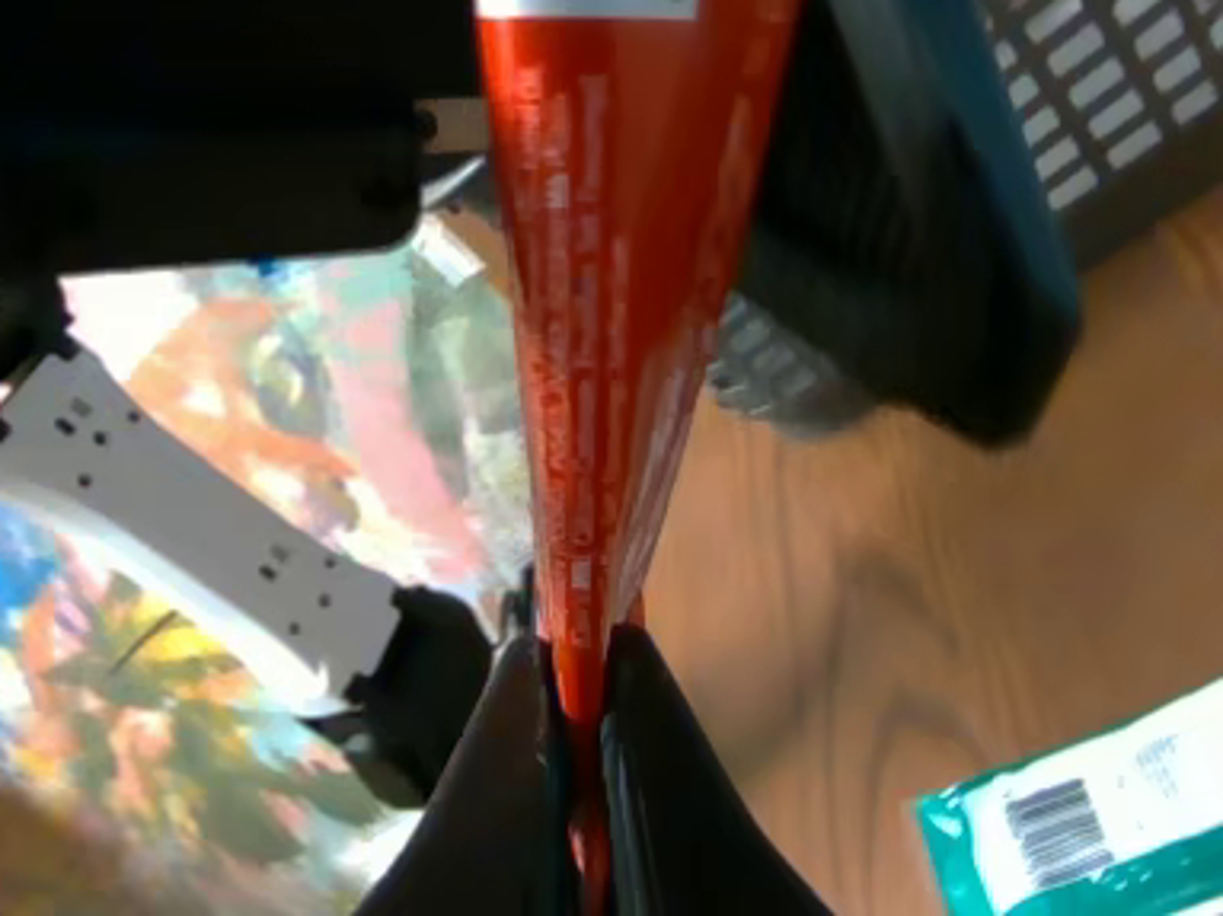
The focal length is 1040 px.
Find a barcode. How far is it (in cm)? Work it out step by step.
Position in the image: (1052, 818)
Edge pixels: (1020, 849), (1095, 821)
Span in pixels = sqrt((1095 - 1020)**2 + (849 - 821)**2) = 80 px
True span ~ 2.7 cm
Depth = focal length * true span / span in pixels = 1040 * 2.7 / 80 = 35.1 cm
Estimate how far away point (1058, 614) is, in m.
0.438
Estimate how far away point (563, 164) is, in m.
0.069
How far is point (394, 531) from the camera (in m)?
1.206
